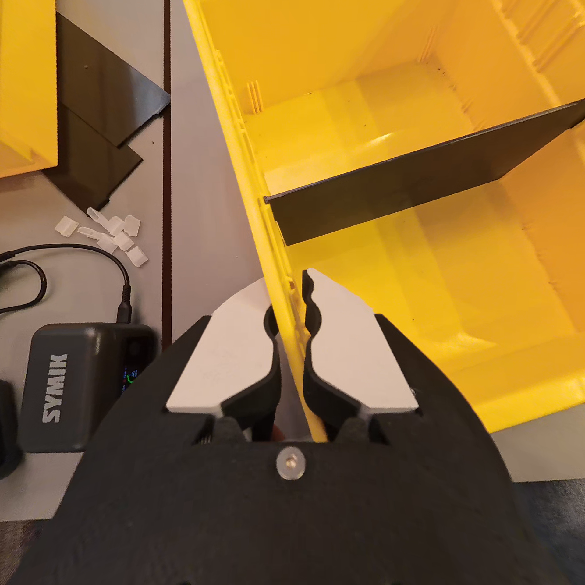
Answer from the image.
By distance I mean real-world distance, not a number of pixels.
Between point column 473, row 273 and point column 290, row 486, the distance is 8.0 in.
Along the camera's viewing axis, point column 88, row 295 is 8.5 in out.
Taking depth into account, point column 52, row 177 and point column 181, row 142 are 5.1 in apart.
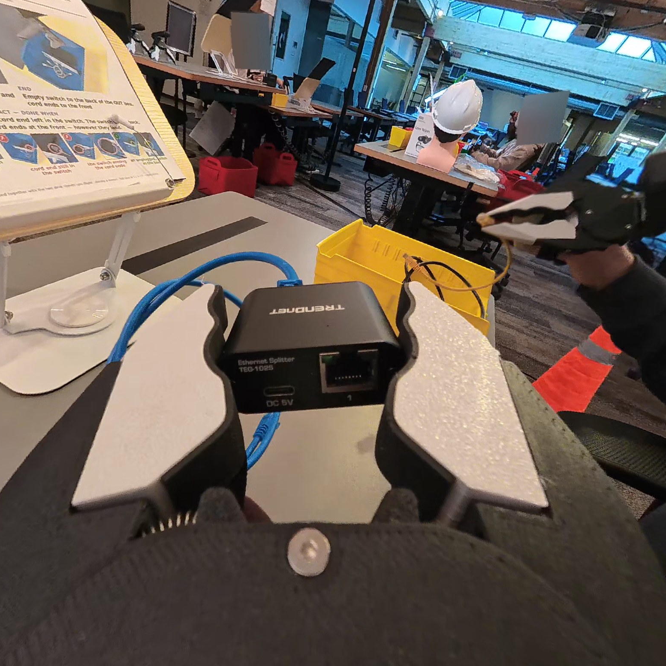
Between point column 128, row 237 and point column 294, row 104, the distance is 150.9 in.
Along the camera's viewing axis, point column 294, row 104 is 137.0 in out.
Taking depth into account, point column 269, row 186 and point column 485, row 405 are 147.4 in apart.
